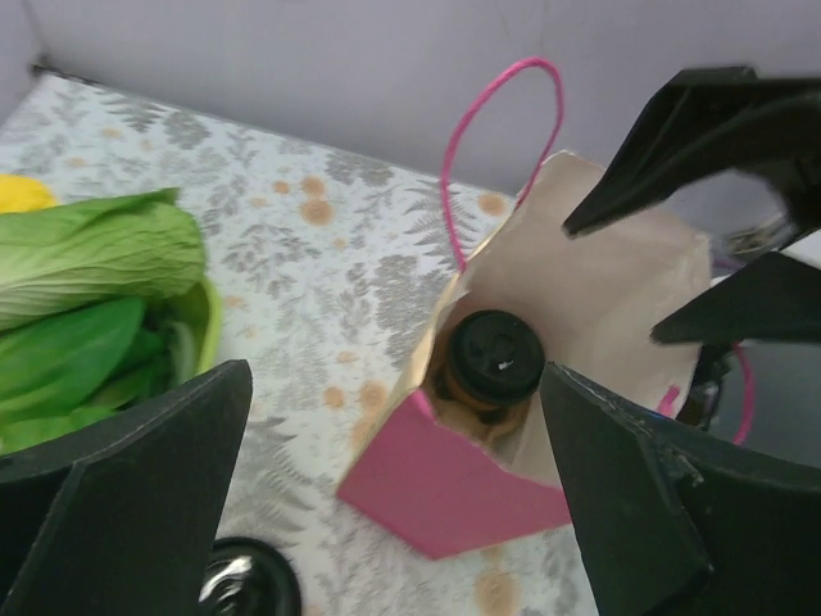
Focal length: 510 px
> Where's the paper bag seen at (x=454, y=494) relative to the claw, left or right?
right
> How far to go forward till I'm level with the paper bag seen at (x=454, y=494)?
2.1 cm
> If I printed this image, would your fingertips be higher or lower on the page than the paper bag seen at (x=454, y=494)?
higher
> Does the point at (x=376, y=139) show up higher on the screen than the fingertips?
yes
